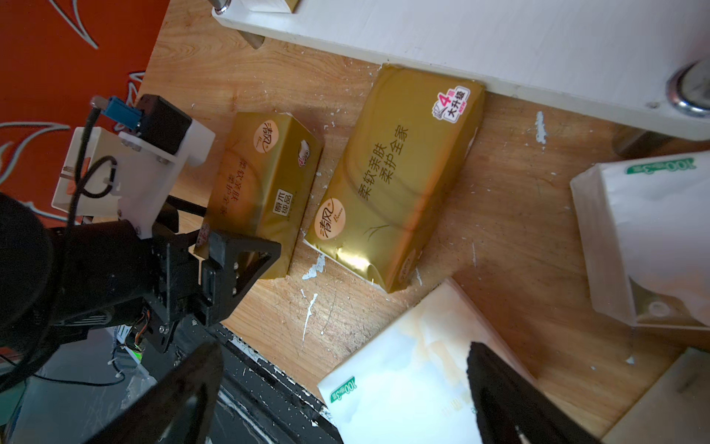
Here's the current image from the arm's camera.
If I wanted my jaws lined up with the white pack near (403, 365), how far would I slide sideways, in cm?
It's 3.8 cm to the right.
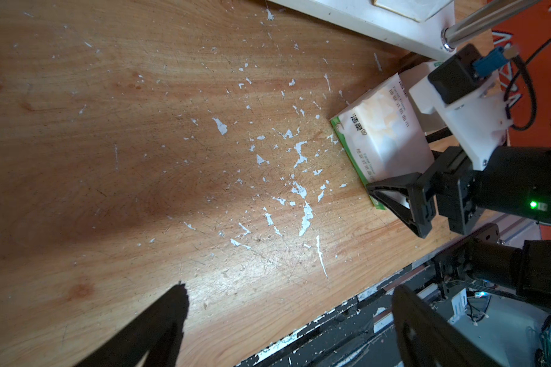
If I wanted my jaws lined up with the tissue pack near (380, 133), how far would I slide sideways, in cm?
It's 11.3 cm to the right.
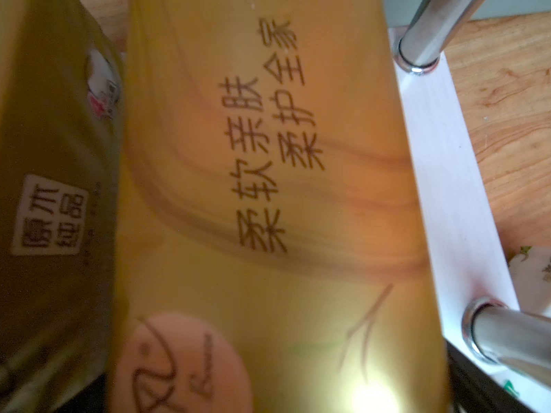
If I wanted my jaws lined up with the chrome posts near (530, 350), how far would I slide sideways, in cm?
It's 10.0 cm to the right.
